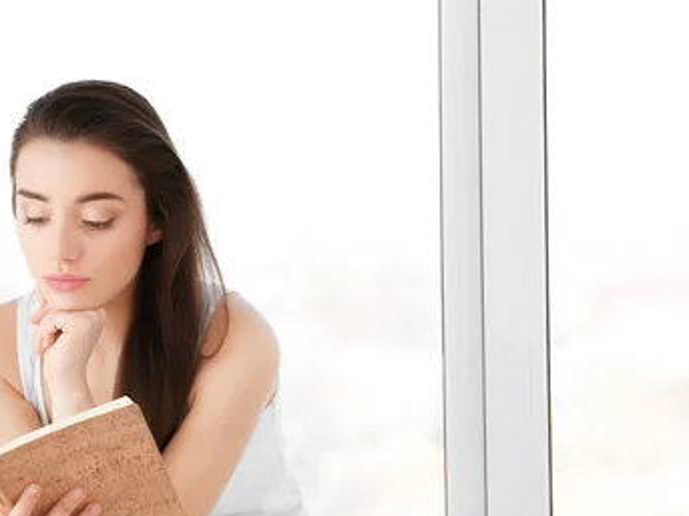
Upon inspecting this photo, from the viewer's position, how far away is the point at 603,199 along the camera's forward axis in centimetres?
211

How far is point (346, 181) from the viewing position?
2.15 metres

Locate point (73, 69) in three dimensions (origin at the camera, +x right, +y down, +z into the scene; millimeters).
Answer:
(-451, -314, 2198)

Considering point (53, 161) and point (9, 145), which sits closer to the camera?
point (53, 161)

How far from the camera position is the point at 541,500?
2.08m

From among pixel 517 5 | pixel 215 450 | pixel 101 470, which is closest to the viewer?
pixel 101 470

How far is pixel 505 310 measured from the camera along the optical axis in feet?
6.84

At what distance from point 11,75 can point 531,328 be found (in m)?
0.96

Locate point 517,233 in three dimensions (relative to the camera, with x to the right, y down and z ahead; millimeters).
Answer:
(273, -38, 2086)

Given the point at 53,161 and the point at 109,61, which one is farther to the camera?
the point at 109,61

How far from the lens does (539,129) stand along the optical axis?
2088mm

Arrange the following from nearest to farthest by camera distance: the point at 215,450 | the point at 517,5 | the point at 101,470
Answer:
the point at 101,470 < the point at 215,450 < the point at 517,5

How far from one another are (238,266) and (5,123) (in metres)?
0.47

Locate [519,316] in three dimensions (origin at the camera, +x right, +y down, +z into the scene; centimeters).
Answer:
(28, 9, 208)

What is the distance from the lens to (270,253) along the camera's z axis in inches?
84.9

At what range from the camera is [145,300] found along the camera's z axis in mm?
1646

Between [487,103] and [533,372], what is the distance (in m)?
0.43

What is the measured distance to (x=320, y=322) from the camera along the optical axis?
2.16 m

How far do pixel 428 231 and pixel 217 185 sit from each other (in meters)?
0.35

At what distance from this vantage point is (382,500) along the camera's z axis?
7.06ft

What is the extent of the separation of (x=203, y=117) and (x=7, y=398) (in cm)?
68

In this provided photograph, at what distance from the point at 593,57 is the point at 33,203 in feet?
3.21
